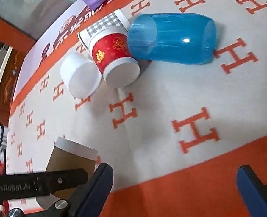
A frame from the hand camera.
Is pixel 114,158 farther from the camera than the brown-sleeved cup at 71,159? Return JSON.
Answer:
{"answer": true}
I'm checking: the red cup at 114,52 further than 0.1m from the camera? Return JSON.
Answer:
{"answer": true}
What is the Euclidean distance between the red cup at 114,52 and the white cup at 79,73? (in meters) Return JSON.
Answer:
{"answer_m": 0.09}
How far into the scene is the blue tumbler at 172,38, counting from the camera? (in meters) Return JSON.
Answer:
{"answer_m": 0.21}
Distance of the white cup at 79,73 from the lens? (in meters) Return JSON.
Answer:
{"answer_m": 0.31}
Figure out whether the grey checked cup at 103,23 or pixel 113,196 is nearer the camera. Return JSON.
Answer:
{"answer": "pixel 113,196"}
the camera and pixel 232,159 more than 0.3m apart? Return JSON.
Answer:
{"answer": false}
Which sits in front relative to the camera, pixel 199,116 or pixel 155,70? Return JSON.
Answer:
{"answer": "pixel 199,116"}
